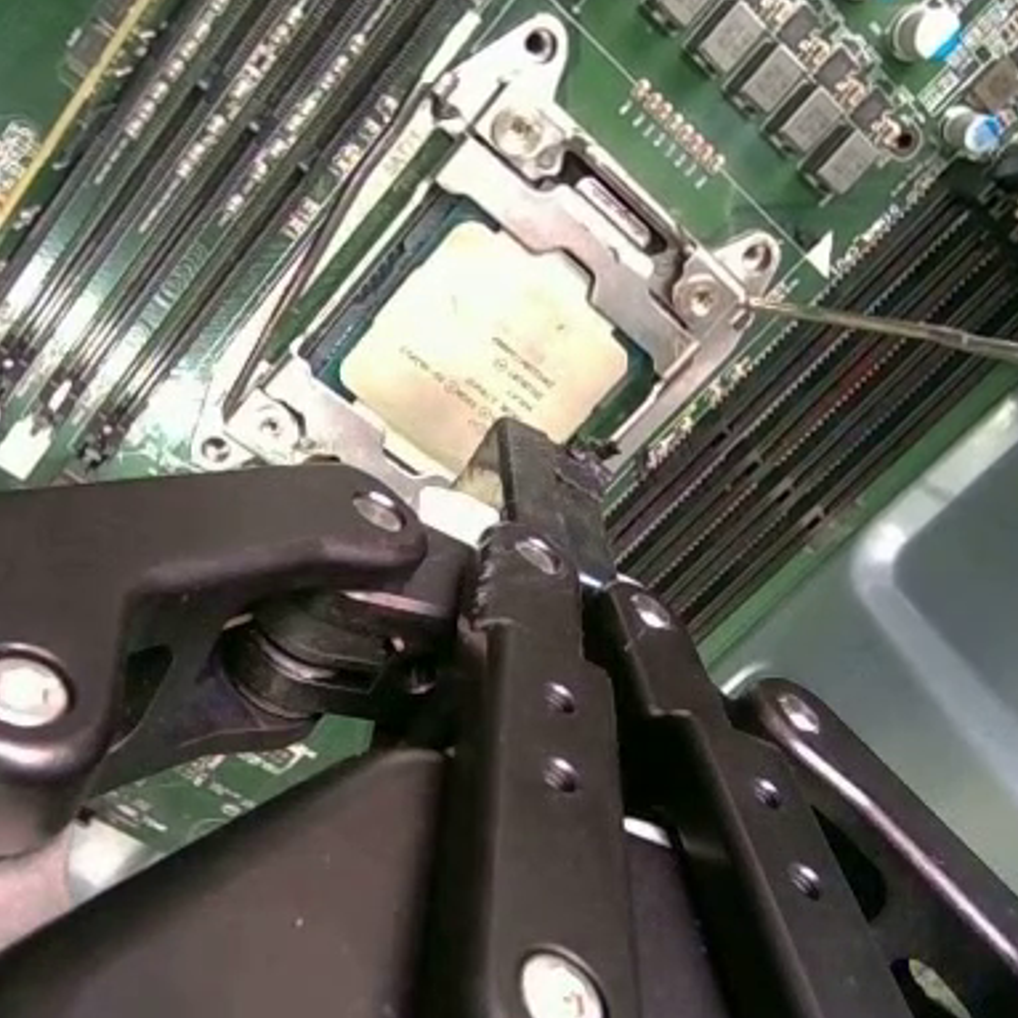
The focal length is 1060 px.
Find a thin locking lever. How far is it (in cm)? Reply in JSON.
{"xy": [936, 336], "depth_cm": 17.9}
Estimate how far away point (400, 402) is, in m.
0.20
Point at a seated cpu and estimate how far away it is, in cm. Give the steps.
Location: (482, 360)
Edges: (378, 261), (584, 432)
Apparent size = sqrt((584 - 378)^2 + (432 - 261)^2) = 268 px
Physical size: about 5.1 cm
Depth = focal length * physical size / apparent size = 1060 * 5.1 / 268 = 20.2 cm
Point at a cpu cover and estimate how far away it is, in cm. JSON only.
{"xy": [703, 285], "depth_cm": 19.2}
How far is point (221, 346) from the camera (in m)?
0.20
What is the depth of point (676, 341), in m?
0.20
